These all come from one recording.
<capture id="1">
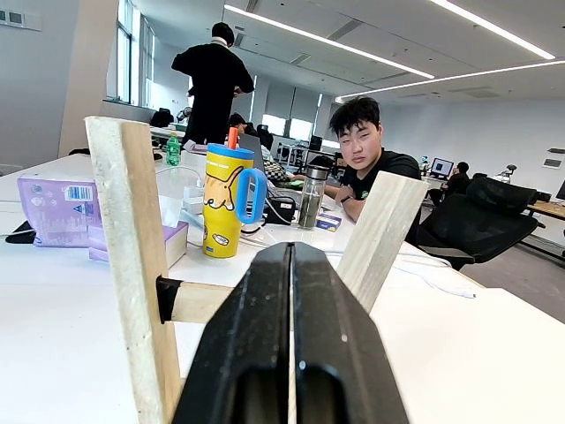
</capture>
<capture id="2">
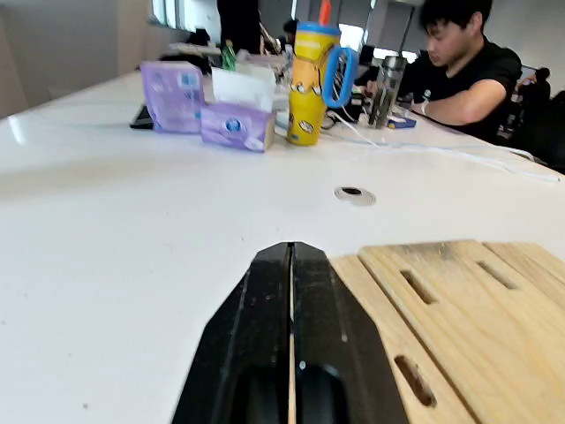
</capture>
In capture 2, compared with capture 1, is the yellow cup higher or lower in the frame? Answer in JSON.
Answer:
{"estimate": "higher"}
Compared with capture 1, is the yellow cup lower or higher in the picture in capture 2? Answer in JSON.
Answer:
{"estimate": "higher"}
